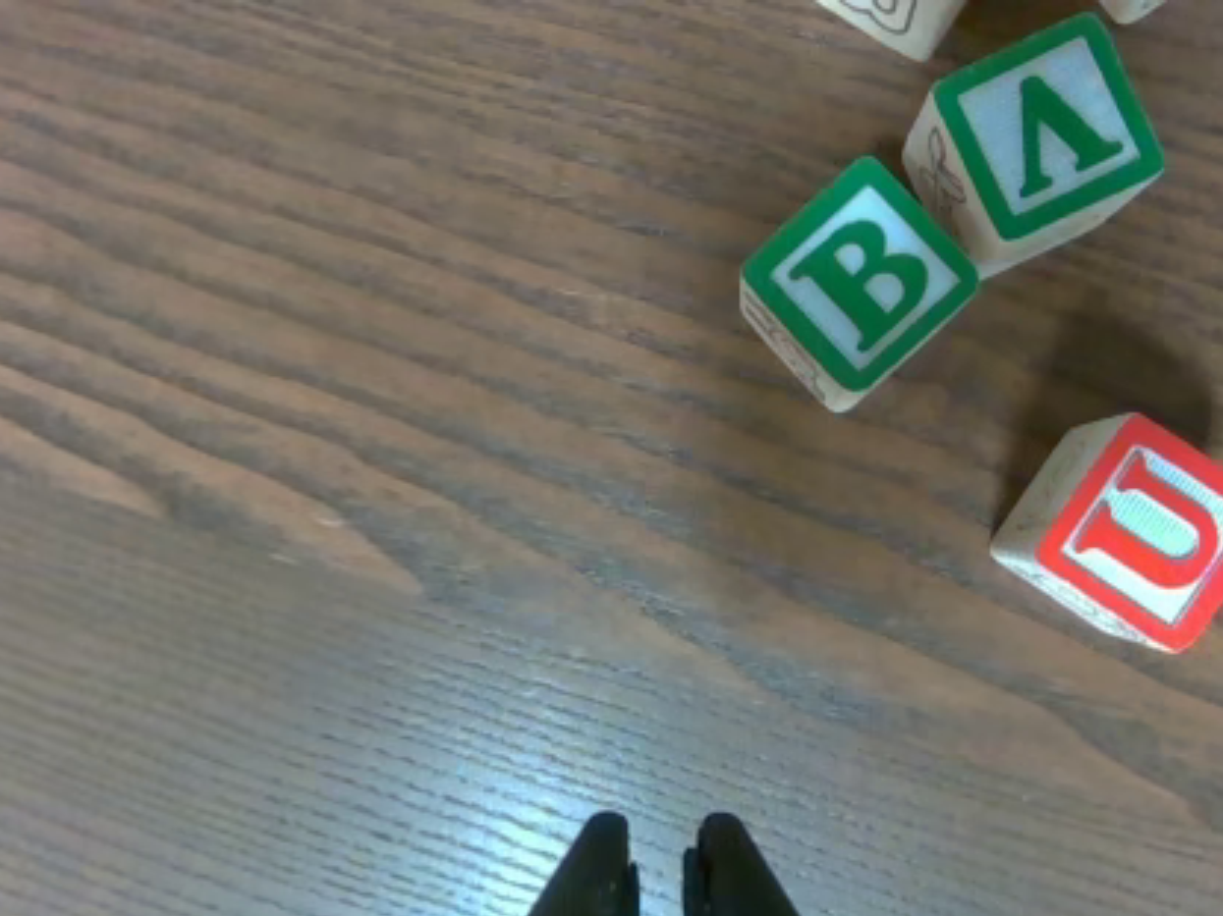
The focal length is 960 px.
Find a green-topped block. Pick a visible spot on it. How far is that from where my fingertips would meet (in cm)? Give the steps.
Where the fingertips would meet: pixel (643, 869), depth: about 9.5 cm
Green-topped block: pixel (1035, 151), depth: about 15.8 cm
Forward = object depth - fingertip depth = 15.8 - 9.5 = 6.3 cm
Right of the fingertips: about 6.5 cm
Down from the fingertips: about -9.7 cm
Distance = sqrt(forward^2 + right^2 + down^2) = sqrt(6.3^2 + 6.5^2 + (-9.7)^2) = 13.3 cm
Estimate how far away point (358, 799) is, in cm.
20.2
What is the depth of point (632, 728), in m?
0.197
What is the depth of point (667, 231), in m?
0.195
